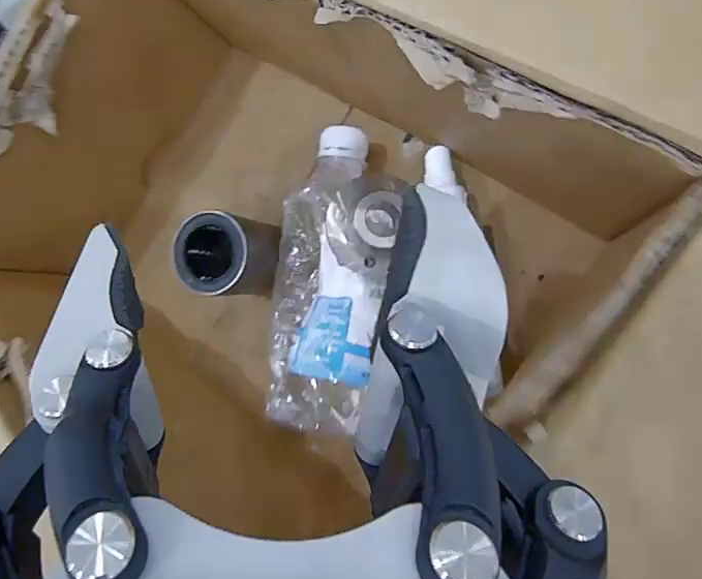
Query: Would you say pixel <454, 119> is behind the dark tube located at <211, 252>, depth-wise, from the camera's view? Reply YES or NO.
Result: NO
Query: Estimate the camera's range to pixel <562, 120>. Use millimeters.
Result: 163 mm
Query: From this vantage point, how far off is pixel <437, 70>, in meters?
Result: 0.170 m
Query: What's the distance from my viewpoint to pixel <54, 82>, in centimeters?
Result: 25.3 cm
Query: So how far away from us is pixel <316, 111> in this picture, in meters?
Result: 0.338 m
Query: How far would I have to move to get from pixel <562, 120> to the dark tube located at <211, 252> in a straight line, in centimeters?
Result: 20.7 cm
